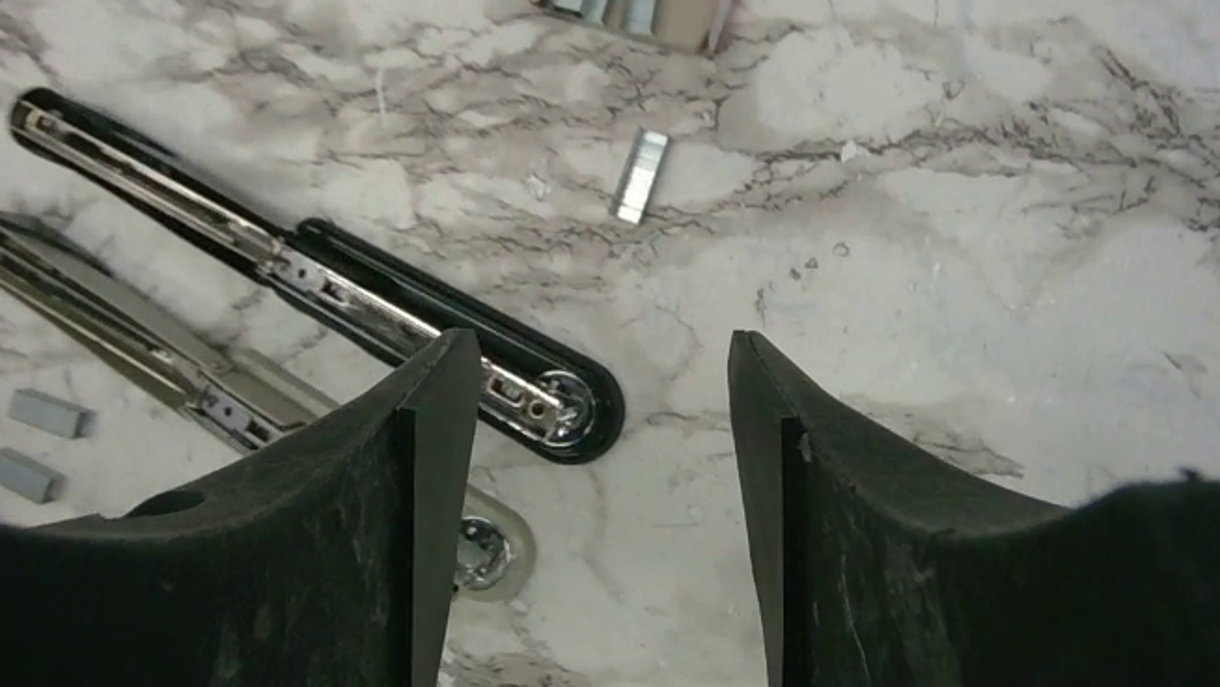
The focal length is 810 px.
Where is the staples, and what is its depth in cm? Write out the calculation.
Location: (642, 176)
Edge pixels: (623, 221), (655, 133)
Apparent span = sqrt((655 - 623)^2 + (221 - 133)^2) = 94 px
Actual span ≈ 3.6 cm
Distance from the camera = focal length * actual span / apparent span = 810 * 3.6 / 94 = 31.0 cm
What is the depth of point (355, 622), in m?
0.082
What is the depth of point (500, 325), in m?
0.315
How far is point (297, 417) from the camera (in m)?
0.322
